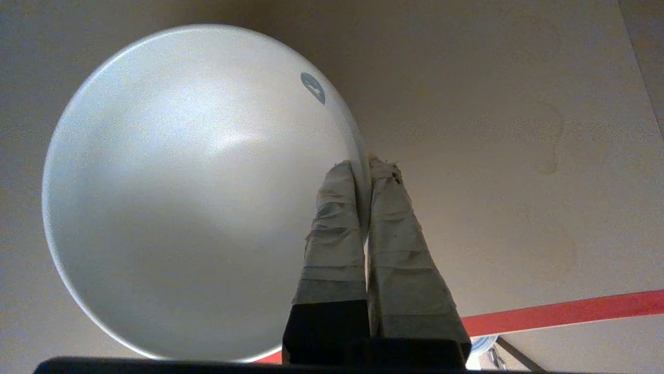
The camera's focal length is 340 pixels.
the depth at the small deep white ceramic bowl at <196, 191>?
15.7 cm
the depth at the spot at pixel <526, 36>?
17.7 cm
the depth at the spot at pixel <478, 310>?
15.7 cm
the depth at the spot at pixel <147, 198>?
14.6 cm
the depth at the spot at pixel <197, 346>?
12.6 cm
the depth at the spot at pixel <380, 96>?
18.1 cm
